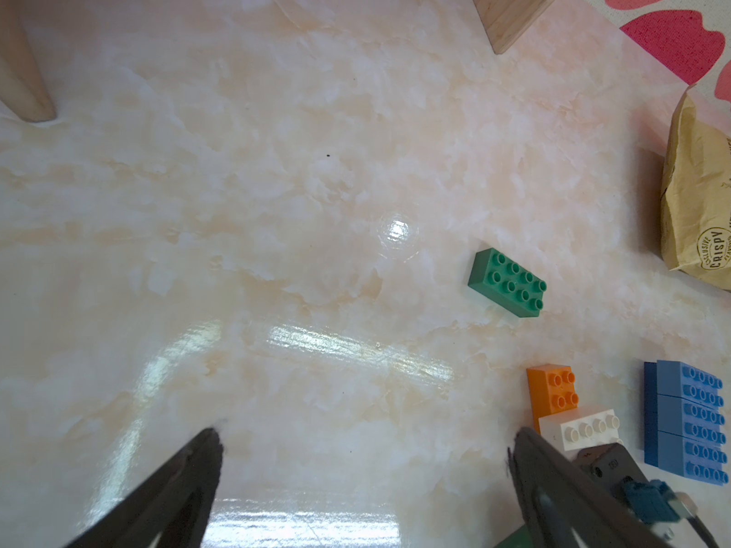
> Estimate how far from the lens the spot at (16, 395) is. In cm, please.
15
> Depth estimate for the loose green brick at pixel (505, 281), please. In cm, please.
25
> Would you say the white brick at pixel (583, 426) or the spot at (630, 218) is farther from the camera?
spot at (630, 218)
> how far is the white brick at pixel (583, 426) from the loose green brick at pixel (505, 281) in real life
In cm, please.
12
